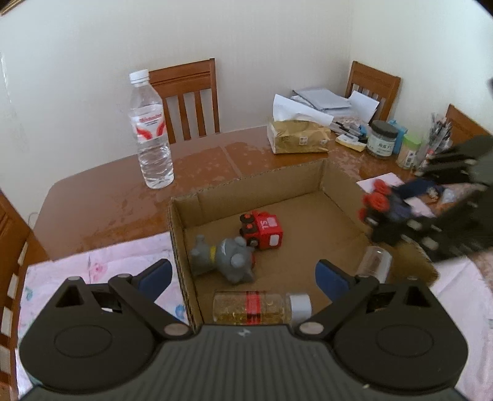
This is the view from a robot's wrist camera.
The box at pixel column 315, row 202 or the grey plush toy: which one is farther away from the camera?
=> The box.
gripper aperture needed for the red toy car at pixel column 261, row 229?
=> 5.3 cm.
